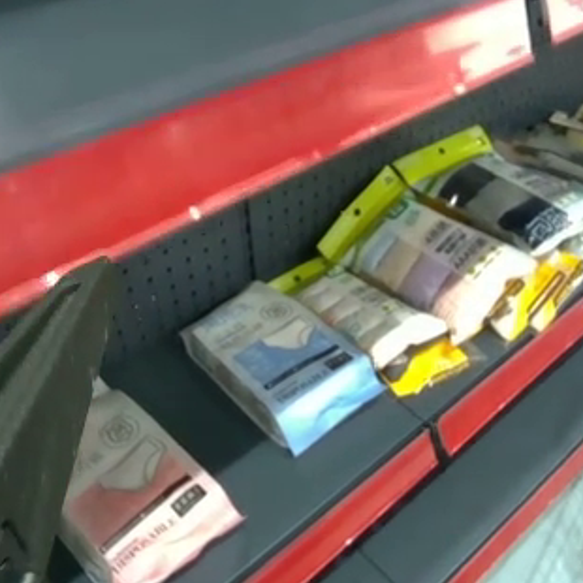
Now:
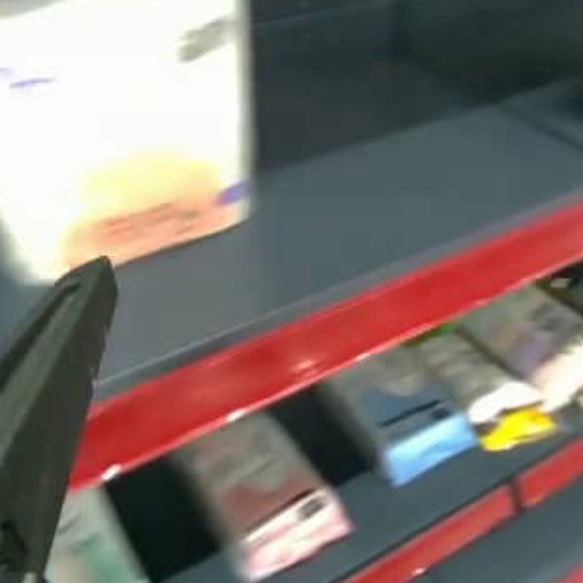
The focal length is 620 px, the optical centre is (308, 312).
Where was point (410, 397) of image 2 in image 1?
[300, 349]
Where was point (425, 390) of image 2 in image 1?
[317, 337]
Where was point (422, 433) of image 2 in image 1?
[318, 387]
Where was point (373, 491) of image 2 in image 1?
[267, 466]
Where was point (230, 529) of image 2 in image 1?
[86, 545]
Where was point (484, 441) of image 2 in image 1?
[392, 386]
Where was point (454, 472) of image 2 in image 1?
[363, 427]
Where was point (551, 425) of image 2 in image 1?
[465, 358]
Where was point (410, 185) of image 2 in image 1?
[226, 4]
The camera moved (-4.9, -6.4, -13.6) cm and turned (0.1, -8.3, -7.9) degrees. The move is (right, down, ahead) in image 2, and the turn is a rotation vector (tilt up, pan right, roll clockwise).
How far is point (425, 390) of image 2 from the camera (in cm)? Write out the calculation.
In image 1: (317, 337)
Lens distortion: small
Without the rotation = (317, 337) rotated by (-0.1, 8.3, 7.9) degrees = (404, 346)
Shift in y = 346 − 390 = -44 px
Pixels from centre = 346 − 312 = 34 px
Depth = (focal length × move down − pixels from centre × move ahead) / shift = (620 × (-6.4) − 34 × (-13.6)) / (-44) = (-3968 − (-462.4)) / (-44) = -3505.6 / (-44) = 79.7 cm
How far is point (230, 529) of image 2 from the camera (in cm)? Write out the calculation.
In image 1: (86, 545)
Lens distortion: small
Without the rotation = (86, 545) rotated by (-0.1, 8.3, 7.9) degrees = (154, 511)
Shift in x = 154 − 230 = -76 px
Pixels from centre = 154 − 308 = -154 px
Depth = (focal length × move right − pixels from centre × move ahead) / shift = (620 × (-4.9) − (-154) × (-13.6)) / (-76) = (-3038 − 2094.4) / (-76) = -5132.4 / (-76) = 67.5 cm
